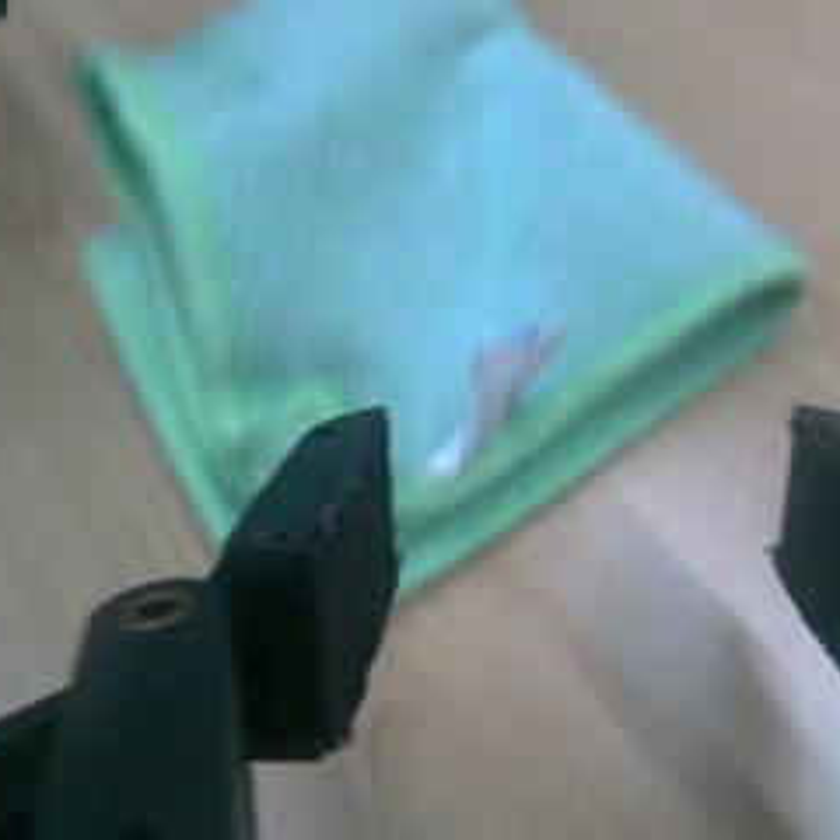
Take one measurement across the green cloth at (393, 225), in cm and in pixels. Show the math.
Real span ~ 12.8 cm
Edge pixels: (145, 399), (595, 84)
Apparent span = sqrt((595 - 145)**2 + (399 - 84)**2) = 549 px
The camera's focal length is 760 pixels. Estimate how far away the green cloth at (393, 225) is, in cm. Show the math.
Depth = focal length * real span / apparent span = 760 * 12.8 / 549 = 17.7 cm
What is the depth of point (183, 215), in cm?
15.8
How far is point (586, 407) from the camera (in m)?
0.15
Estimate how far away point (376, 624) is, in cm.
8.6
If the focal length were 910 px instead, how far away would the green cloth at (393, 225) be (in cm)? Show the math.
Depth = focal length * real span / apparent span = 910 * 12.8 / 549 = 21.2 cm
